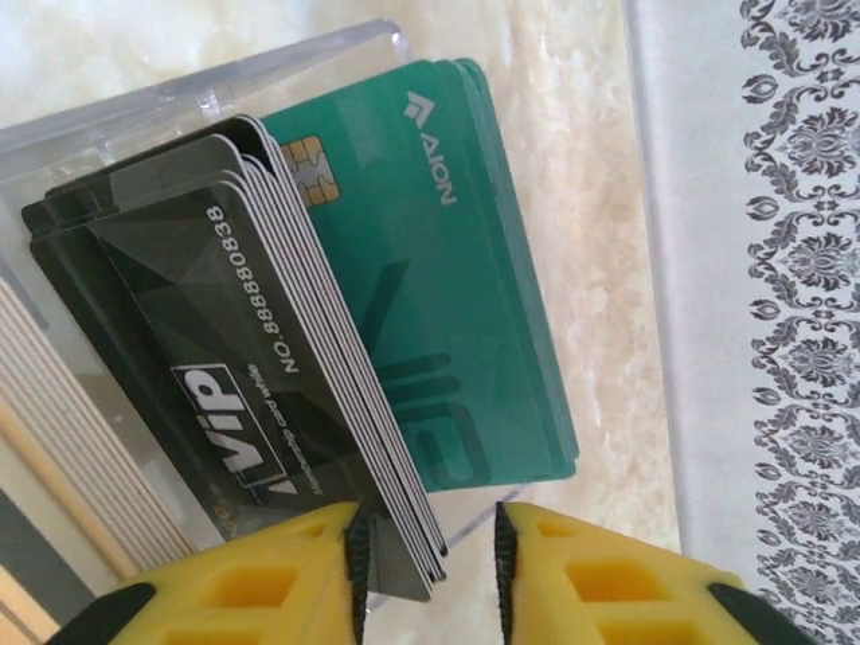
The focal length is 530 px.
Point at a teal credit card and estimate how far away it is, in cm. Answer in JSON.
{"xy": [395, 155], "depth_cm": 8.6}
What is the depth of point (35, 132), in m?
0.106
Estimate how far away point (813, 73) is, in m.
0.237
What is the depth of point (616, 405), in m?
0.279
